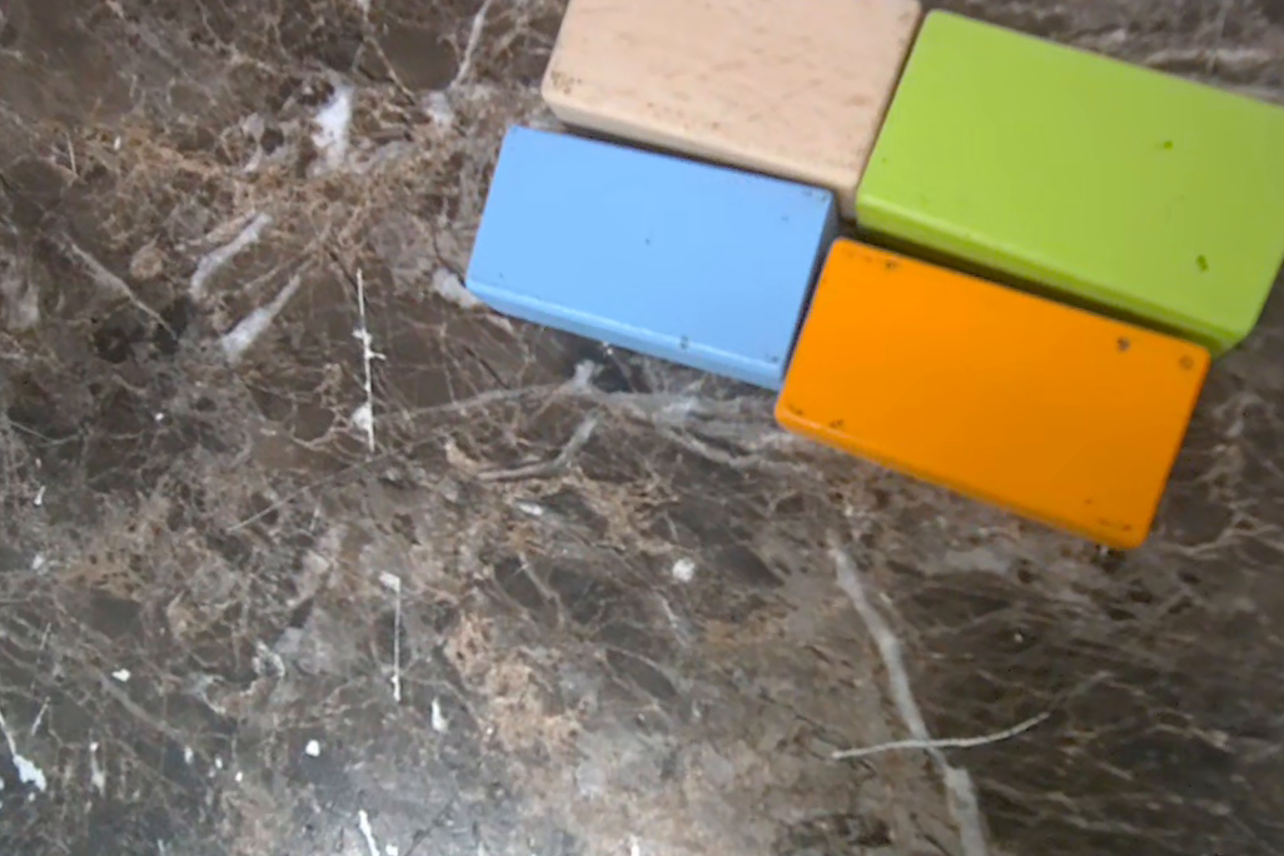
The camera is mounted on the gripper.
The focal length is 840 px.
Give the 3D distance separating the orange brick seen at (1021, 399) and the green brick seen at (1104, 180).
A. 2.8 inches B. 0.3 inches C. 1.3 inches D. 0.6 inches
C
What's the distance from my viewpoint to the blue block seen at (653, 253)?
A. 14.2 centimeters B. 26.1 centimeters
A
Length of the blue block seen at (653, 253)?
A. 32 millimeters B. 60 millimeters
B
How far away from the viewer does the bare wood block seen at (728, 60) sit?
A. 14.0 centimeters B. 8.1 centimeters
A
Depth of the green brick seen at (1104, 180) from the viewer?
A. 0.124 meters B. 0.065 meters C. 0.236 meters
A
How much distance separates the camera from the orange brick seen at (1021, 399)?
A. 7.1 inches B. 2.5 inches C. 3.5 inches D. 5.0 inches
D
